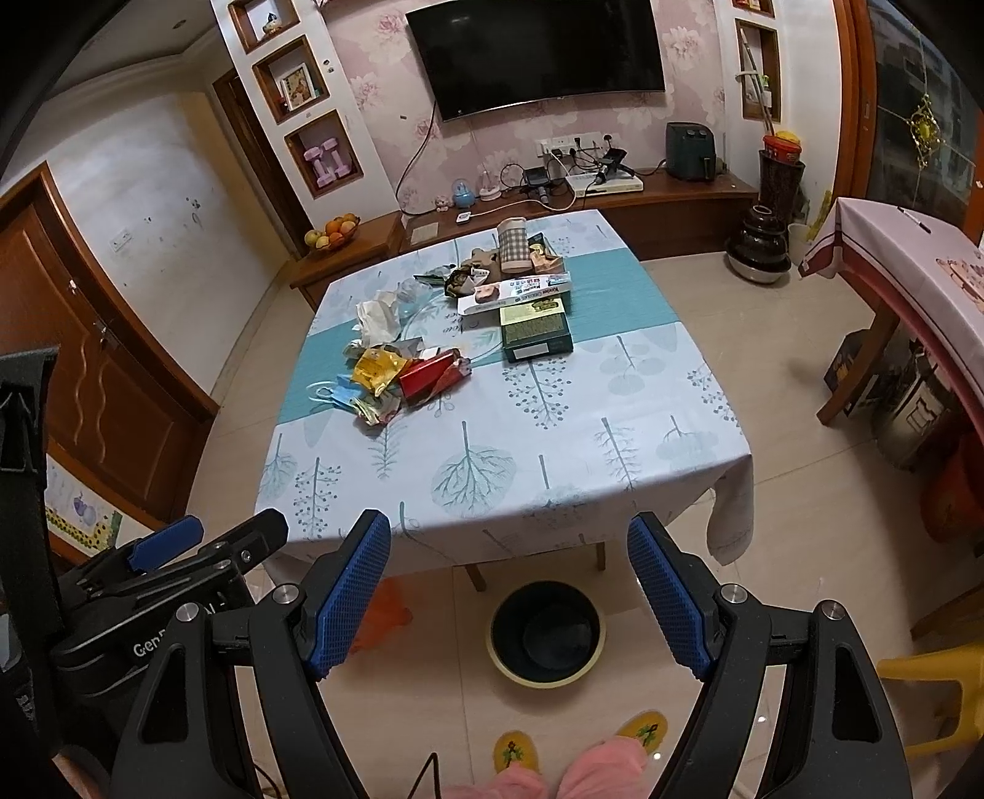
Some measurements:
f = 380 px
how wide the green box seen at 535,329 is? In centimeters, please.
~8.9 centimeters.
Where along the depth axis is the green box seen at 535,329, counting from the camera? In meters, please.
~0.493 meters.
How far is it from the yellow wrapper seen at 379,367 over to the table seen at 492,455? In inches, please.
~8.0 inches.
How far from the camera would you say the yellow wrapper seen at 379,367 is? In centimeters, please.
~49.1 centimeters.
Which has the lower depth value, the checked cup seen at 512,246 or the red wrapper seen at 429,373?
The red wrapper.
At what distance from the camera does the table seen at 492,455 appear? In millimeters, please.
~432 millimeters.
